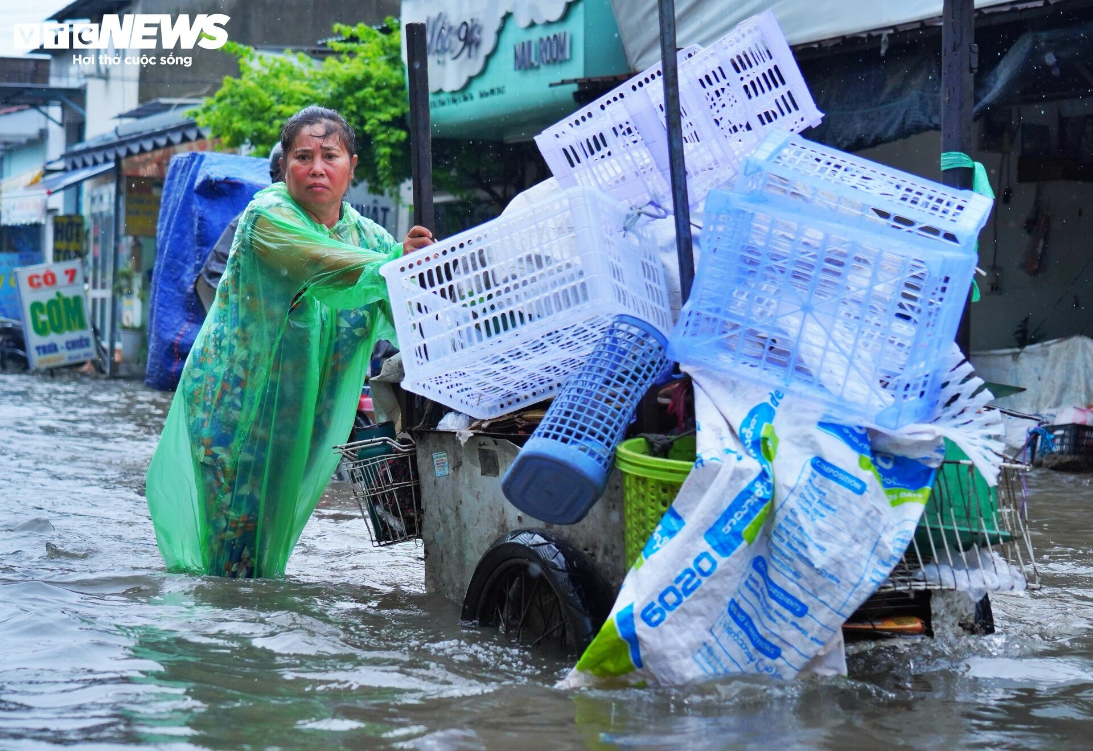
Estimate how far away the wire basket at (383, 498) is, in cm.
837.5
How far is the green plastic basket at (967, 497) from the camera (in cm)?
637.1
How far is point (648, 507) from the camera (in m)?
6.070
